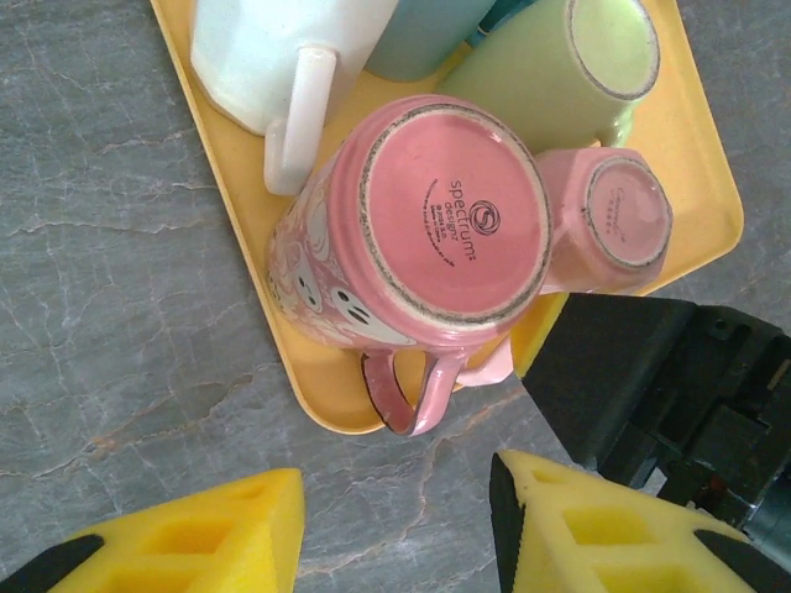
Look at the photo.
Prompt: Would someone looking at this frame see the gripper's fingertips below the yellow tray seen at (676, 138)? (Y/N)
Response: Y.

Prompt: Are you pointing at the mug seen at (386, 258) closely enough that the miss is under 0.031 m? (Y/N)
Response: Y

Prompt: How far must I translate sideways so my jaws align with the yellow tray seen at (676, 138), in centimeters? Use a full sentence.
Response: Relative to the jaws, the side-to-side position of the yellow tray seen at (676, 138) is 22.1 cm right.

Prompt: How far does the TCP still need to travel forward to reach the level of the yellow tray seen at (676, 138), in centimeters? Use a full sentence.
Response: For the fingertips to be even with the yellow tray seen at (676, 138), the arm must advance 33.2 cm.

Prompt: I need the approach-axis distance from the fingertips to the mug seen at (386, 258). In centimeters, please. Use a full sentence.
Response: In the pointing direction, the distance still to close between the jaws and the mug seen at (386, 258) is 6.7 cm.

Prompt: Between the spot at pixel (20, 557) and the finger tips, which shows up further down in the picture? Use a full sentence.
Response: In the picture, the spot at pixel (20, 557) appears further down.

